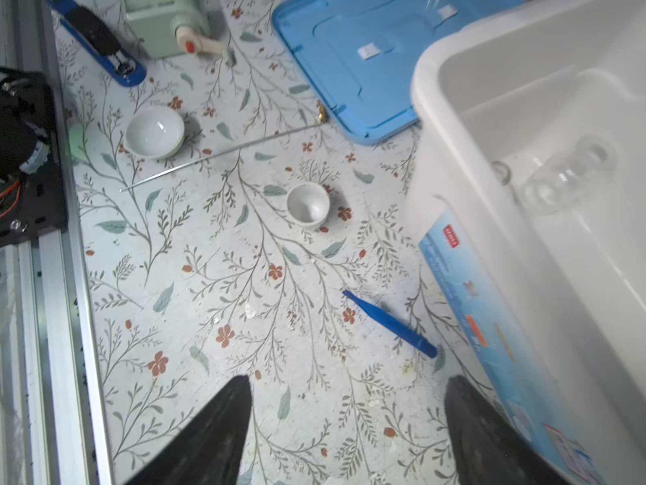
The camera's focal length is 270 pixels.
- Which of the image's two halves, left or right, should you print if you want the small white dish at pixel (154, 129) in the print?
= left
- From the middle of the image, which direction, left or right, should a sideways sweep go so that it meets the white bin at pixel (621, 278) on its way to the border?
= right
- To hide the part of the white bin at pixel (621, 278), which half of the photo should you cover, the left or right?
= right
